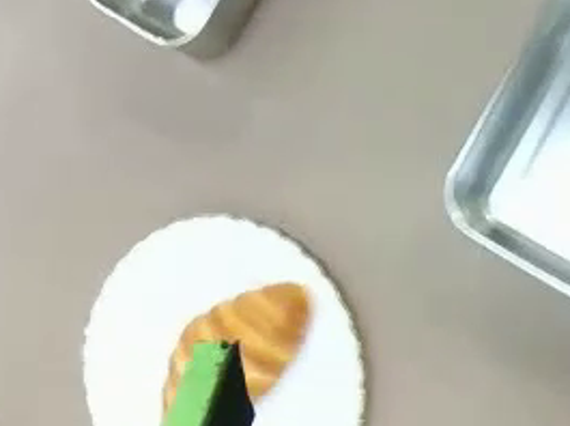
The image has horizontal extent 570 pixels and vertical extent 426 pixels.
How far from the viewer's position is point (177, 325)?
55.5 cm

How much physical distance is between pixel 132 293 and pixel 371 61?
24.2cm

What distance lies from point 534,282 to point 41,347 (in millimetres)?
397

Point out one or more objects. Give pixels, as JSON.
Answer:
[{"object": "bread", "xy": [241, 338]}]

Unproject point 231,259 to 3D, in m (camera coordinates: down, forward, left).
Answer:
(0.032, 0.538, 0.038)

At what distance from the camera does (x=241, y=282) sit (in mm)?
534

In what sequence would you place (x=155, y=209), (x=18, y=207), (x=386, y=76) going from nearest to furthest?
1. (x=386, y=76)
2. (x=155, y=209)
3. (x=18, y=207)

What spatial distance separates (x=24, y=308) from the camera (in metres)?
0.633

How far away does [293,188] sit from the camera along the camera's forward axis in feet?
1.756

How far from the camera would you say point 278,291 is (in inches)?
19.61

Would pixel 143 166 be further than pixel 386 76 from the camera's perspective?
Yes

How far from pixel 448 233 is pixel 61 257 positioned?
31.9 centimetres

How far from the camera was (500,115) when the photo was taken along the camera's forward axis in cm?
42.8

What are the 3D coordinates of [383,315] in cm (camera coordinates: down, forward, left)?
(6.6, 49.6, -6.2)

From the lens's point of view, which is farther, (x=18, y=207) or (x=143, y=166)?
(x=18, y=207)

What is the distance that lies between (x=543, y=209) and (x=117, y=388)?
0.334m

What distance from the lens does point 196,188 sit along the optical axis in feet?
1.867

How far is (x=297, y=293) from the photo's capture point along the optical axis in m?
0.494
